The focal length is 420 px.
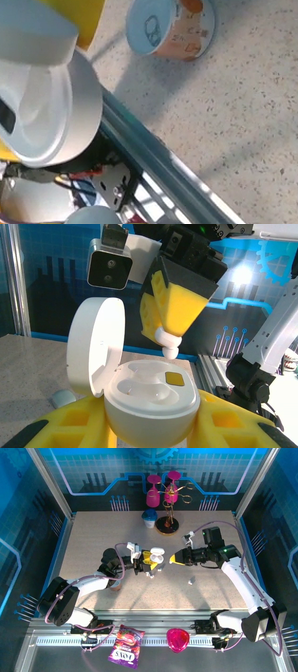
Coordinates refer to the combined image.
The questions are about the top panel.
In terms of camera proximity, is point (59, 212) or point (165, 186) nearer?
point (165, 186)

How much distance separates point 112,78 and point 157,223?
207 millimetres

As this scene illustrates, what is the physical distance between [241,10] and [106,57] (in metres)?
0.241

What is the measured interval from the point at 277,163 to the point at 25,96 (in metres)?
0.292

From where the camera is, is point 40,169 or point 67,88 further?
point 40,169

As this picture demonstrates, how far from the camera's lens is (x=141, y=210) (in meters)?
0.518

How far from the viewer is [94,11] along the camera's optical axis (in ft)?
0.482

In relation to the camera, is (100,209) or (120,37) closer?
(100,209)

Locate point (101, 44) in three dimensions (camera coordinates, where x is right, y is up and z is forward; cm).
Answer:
(-7.0, 10.0, 60.9)

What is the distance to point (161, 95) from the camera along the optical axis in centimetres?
49.5

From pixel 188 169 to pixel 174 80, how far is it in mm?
100

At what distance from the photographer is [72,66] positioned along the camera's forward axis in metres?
0.116

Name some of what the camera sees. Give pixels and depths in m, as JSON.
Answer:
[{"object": "tabletop", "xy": [280, 99], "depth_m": 0.371}]

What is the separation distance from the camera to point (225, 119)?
0.418 m

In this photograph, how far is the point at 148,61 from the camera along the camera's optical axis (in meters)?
0.519

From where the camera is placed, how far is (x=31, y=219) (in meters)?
0.792

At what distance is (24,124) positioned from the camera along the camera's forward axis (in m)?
0.124

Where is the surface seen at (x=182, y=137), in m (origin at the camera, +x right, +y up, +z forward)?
(0.035, -0.028, 0.464)
